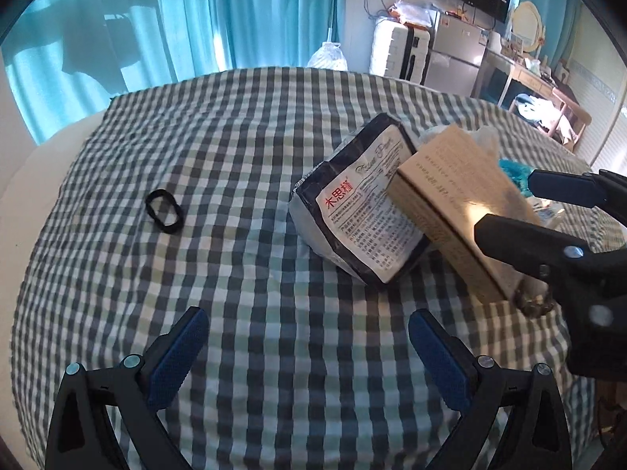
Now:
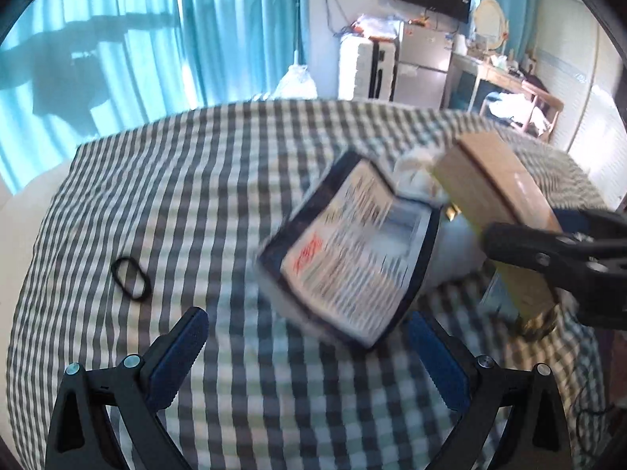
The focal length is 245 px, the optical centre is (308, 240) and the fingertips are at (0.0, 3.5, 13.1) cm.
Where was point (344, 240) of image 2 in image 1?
[370, 187]
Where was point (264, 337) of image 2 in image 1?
[288, 269]
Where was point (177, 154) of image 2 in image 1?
[216, 107]
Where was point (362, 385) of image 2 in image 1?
[373, 323]
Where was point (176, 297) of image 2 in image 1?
[207, 229]
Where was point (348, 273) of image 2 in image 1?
[371, 215]
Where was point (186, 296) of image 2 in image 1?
[217, 229]
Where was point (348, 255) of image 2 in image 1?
[373, 200]
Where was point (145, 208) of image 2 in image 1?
[183, 151]
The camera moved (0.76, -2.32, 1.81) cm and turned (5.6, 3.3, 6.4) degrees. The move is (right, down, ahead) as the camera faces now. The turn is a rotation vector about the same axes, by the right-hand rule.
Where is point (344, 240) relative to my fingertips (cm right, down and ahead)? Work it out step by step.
Match in image 1: (370, 187)
Lens distortion: too large to triangulate
Depth ~ 13.6 cm
Right of the camera = (x - centre x) * depth / focal length = (344 - 308) * 13.6 / 245 = 2.0 cm
Down from the camera = (y - centre y) * depth / focal length = (240 - 240) * 13.6 / 245 = 0.0 cm
From the fingertips = (right, down, depth) - fingertips = (2.0, 0.0, 13.6) - (0.0, 3.5, 13.1) = (2.0, -3.5, 0.5) cm
Between the fingers? no
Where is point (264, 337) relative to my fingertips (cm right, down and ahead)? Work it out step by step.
Match in image 1: (288, 269)
Lens distortion: too large to triangulate
Depth ~ 14.3 cm
Right of the camera ~ -2.7 cm
Down from the camera ~ 6.0 cm
From the fingertips = (right, down, depth) - fingertips = (-2.7, 6.0, 14.3) - (0.0, 3.5, 13.1) = (-2.7, 2.5, 1.2) cm
Between the fingers? no
